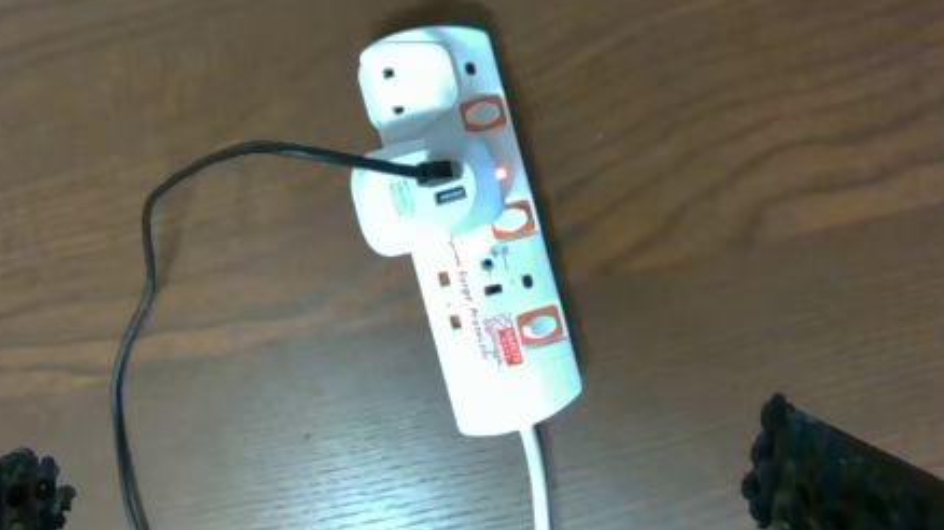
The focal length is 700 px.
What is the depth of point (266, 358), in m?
0.40
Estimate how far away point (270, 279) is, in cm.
39.9
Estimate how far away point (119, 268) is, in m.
0.42
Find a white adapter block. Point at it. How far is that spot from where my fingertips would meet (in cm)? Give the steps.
Where the fingertips would meet: at (373, 486), depth ≈ 9.5 cm
White adapter block: at (460, 222), depth ≈ 31.8 cm
Ahead = object depth - fingertip depth = 31.8 - 9.5 = 22.3 cm
Right of the fingertips ≈ 3.9 cm
Down from the fingertips ≈ -3.8 cm
Straight-line distance = sqrt(ahead^2 + right^2 + down^2) = sqrt(22.3^2 + 3.9^2 + (-3.8)^2) = 23.0 cm
